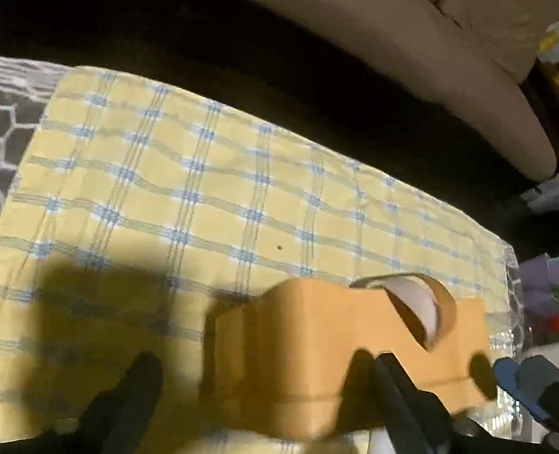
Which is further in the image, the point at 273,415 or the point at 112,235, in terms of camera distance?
the point at 112,235

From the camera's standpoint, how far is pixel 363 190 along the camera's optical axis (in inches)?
12.18

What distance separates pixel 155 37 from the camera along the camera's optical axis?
658 mm

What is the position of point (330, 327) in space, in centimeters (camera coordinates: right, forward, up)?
(1.8, 11.8, -3.5)

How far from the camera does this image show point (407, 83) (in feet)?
2.395

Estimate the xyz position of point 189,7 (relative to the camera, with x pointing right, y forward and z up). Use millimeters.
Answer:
(-174, 589, 450)

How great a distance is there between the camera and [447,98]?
2.491ft

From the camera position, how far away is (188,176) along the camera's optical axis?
0.231 meters

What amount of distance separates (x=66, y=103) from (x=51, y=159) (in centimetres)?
5.0

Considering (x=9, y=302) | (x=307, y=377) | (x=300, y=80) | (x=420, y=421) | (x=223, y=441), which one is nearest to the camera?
(x=420, y=421)

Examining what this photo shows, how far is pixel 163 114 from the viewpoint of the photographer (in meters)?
0.242

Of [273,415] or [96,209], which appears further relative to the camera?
[96,209]

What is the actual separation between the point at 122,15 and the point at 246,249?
2.193 ft

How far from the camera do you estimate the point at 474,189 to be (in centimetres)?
110.6

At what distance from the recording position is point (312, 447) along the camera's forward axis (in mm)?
196

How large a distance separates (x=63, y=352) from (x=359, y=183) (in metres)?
0.267

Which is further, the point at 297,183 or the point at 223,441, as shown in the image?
the point at 297,183

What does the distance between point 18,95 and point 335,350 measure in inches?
10.51

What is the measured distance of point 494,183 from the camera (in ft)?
3.474

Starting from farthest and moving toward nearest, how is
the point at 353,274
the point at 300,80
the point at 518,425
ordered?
the point at 300,80, the point at 518,425, the point at 353,274

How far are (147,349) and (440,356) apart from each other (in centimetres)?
15.2

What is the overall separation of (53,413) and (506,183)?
52.45 inches

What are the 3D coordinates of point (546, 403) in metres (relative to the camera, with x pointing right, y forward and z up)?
(0.121, 0.106, -0.074)
